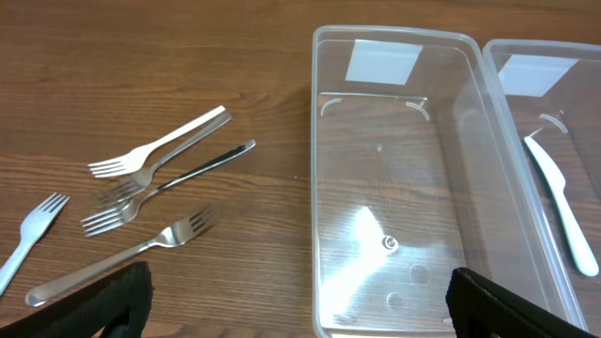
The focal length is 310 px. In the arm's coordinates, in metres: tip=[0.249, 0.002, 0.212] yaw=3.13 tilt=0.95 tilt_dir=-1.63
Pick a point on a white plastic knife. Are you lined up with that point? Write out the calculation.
White plastic knife: pixel (587, 266)
Spot straight below the gripper: (285, 314)
Error right in the picture ~ 0.317 m
Error up in the picture ~ 0.047 m
Picture right, in the arm's axes = (cos(yaw), sin(yaw)) = (cos(3.13), sin(3.13)) = (-1.000, 0.012)
Picture up, in the arm's axes = (-sin(yaw), cos(yaw)) = (-0.012, -1.000)
Move = error right * picture right + error up * picture up = 0.317 * (-1.000, 0.012) + 0.047 * (-0.012, -1.000) = (-0.318, -0.043) m
Goal = tip + move = (0.249, 0.002) + (-0.318, -0.043) = (-0.069, -0.041) m
Distance to move = sqrt((-0.318)**2 + (-0.043)**2) = 0.321 m
Lined up (within 0.02 m)? 0.321 >= 0.02, so no
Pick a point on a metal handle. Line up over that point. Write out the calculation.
Metal handle: pixel (49, 290)
Spot straight below the gripper: (285, 314)
Error right in the picture ~ -0.225 m
Error up in the picture ~ 0.017 m
Picture right, in the arm's axes = (cos(yaw), sin(yaw)) = (cos(3.13), sin(3.13)) = (-1.000, 0.012)
Picture up, in the arm's axes = (-sin(yaw), cos(yaw)) = (-0.012, -1.000)
Move = error right * picture right + error up * picture up = -0.225 * (-1.000, 0.012) + 0.017 * (-0.012, -1.000) = (0.225, -0.020) m
Goal = tip + move = (0.249, 0.002) + (0.225, -0.020) = (0.474, -0.018) m
Distance to move = sqrt(0.225**2 + (-0.020)**2) = 0.226 m
Lined up to begin with (within 0.02 m)? 0.226 >= 0.02, so no
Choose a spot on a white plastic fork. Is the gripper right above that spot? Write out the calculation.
White plastic fork: pixel (124, 164)
Spot straight below the gripper: (285, 314)
Error right in the picture ~ -0.190 m
Error up in the picture ~ 0.154 m
Picture right, in the arm's axes = (cos(yaw), sin(yaw)) = (cos(3.13), sin(3.13)) = (-1.000, 0.012)
Picture up, in the arm's axes = (-sin(yaw), cos(yaw)) = (-0.012, -1.000)
Move = error right * picture right + error up * picture up = -0.190 * (-1.000, 0.012) + 0.154 * (-0.012, -1.000) = (0.188, -0.156) m
Goal = tip + move = (0.249, 0.002) + (0.188, -0.156) = (0.437, -0.154) m
Distance to move = sqrt(0.188**2 + (-0.156)**2) = 0.244 m
Lined up (within 0.02 m)? 0.244 >= 0.02, so no
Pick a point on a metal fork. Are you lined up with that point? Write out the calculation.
Metal fork: pixel (194, 224)
Spot straight below the gripper: (285, 314)
Error right in the picture ~ -0.098 m
Error up in the picture ~ 0.085 m
Picture right, in the arm's axes = (cos(yaw), sin(yaw)) = (cos(3.13), sin(3.13)) = (-1.000, 0.012)
Picture up, in the arm's axes = (-sin(yaw), cos(yaw)) = (-0.012, -1.000)
Move = error right * picture right + error up * picture up = -0.098 * (-1.000, 0.012) + 0.085 * (-0.012, -1.000) = (0.097, -0.086) m
Goal = tip + move = (0.249, 0.002) + (0.097, -0.086) = (0.346, -0.084) m
Distance to move = sqrt(0.097**2 + (-0.086)**2) = 0.130 m
Lined up (within 0.02 m)? 0.130 >= 0.02, so no
